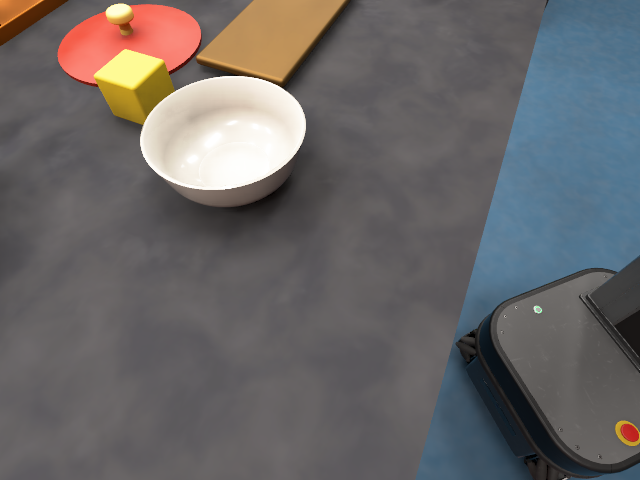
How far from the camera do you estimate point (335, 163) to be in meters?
0.347

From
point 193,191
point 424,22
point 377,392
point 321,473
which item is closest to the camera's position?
point 321,473

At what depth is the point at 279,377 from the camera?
250mm

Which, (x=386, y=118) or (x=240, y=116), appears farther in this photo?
(x=386, y=118)

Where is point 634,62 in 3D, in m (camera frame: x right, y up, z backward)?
(1.467, 0.828, -1.904)

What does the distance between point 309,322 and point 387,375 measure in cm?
5.9

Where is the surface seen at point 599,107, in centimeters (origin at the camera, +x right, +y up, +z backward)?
(118.7, 56.3, -173.4)

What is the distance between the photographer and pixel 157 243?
0.304 m

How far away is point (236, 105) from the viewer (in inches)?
13.62

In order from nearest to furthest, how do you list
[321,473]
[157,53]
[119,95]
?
[321,473]
[119,95]
[157,53]

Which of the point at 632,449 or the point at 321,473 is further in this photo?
the point at 632,449

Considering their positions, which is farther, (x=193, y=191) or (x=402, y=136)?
(x=402, y=136)

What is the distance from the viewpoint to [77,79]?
16.02 inches

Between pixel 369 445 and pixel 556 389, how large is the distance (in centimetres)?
83.0

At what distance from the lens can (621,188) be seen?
1491 mm

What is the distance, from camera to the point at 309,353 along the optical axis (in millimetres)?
258

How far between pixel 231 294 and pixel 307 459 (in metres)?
0.114

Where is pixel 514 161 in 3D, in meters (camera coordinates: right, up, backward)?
(0.747, 0.302, -1.567)

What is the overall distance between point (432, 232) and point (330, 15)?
11.26 inches

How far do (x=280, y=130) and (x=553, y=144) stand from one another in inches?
63.79

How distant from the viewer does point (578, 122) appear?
5.525 feet

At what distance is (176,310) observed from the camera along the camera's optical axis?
0.901ft
